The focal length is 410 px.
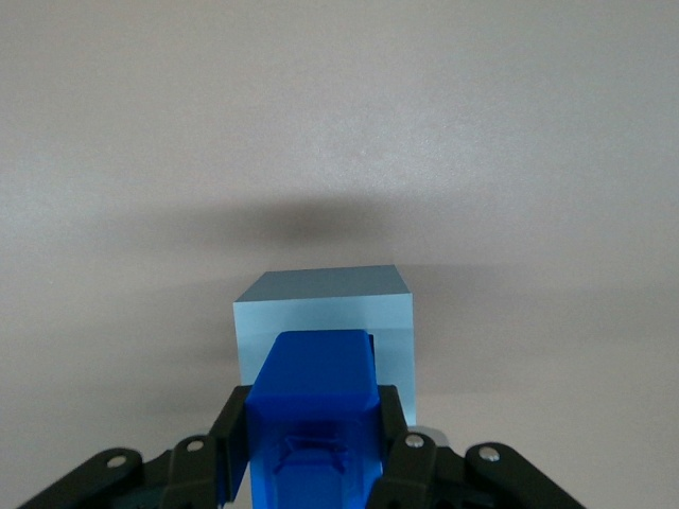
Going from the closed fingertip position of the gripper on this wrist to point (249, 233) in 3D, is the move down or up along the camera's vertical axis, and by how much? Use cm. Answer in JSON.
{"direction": "up", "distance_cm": 6.8}

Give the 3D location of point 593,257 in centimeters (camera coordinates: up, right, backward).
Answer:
(-0.1, 16.7, -27.2)

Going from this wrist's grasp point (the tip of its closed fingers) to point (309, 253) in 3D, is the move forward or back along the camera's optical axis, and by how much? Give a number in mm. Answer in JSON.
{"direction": "forward", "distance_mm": 120}

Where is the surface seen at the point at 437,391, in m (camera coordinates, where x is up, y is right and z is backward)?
(-0.096, 0.066, -0.287)

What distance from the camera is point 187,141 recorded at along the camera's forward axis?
0.266m

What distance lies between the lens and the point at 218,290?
280mm

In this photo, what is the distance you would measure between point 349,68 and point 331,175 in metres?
0.068

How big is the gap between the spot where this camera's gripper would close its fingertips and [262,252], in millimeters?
140

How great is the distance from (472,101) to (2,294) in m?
0.345

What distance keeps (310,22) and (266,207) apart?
0.391ft

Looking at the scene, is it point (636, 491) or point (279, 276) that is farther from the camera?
point (636, 491)

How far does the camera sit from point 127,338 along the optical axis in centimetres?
28.7

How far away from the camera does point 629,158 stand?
0.263 meters

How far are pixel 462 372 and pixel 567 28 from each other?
0.233 metres

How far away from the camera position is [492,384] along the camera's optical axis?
0.938 ft

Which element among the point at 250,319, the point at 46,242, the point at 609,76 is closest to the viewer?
the point at 250,319

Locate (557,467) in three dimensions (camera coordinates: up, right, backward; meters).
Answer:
(-0.154, 0.155, -0.293)

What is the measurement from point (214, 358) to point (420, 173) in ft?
0.625

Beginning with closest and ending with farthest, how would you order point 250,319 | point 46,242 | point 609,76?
1. point 250,319
2. point 609,76
3. point 46,242

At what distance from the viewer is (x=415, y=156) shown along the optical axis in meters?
0.265

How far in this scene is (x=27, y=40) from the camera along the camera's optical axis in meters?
0.259

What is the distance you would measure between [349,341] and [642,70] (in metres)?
0.252

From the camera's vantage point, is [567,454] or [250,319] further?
[567,454]

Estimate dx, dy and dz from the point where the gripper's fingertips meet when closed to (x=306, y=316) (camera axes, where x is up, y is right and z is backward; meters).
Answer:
(0.023, -0.009, -0.046)

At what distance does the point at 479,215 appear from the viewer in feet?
0.884

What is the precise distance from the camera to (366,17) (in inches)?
9.97
